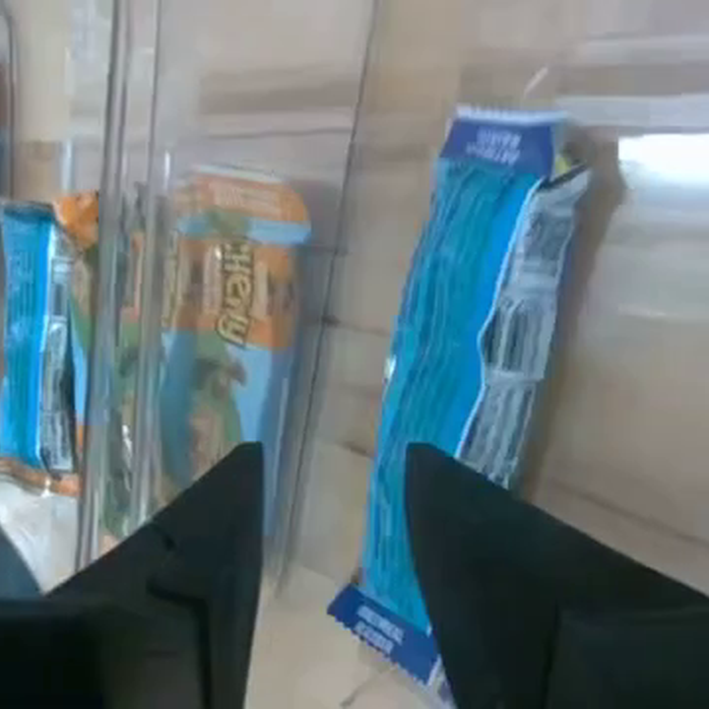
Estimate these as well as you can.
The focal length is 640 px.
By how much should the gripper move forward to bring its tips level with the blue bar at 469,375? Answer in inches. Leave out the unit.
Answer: 1.3
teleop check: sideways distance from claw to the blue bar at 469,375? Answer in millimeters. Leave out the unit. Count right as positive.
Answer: 32
